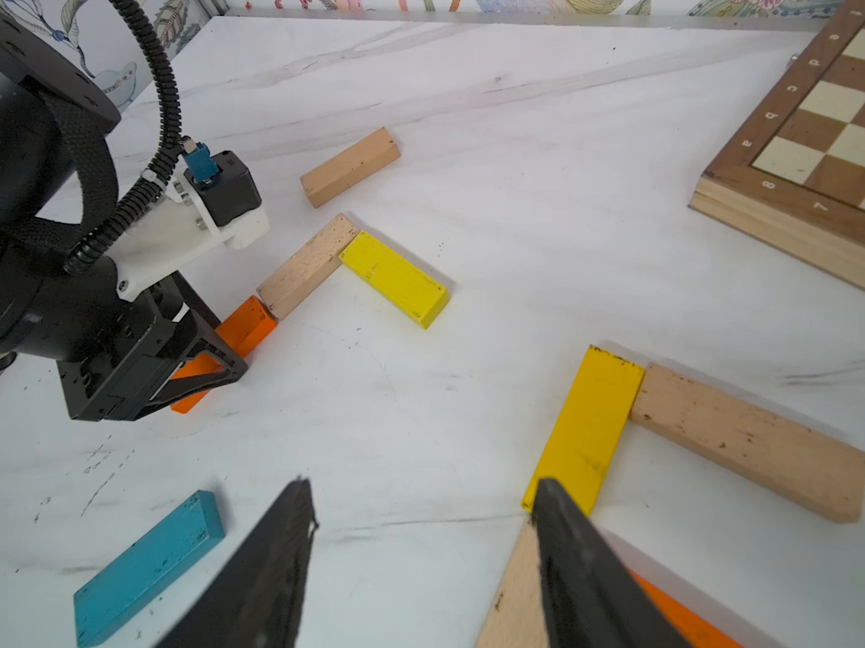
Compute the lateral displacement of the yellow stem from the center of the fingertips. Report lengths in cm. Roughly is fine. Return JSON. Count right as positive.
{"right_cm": 9}
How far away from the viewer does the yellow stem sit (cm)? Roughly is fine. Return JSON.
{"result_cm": 22}
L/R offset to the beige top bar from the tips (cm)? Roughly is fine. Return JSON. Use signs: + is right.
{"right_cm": 15}
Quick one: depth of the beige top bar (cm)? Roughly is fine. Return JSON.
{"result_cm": 20}
